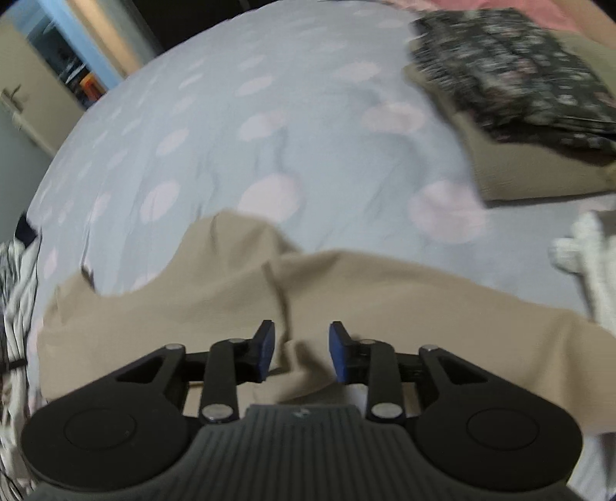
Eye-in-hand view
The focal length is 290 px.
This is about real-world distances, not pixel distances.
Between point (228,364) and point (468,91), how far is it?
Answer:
275 mm
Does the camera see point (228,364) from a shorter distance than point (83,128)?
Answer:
yep
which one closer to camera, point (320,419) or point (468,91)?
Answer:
Looks like point (320,419).
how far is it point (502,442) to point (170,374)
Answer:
That's roughly 85 mm.
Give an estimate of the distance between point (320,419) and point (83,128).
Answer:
Approximately 1296 mm.
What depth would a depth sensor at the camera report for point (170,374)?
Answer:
I'd say 70 mm.
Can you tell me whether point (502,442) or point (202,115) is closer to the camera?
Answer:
Looks like point (502,442).
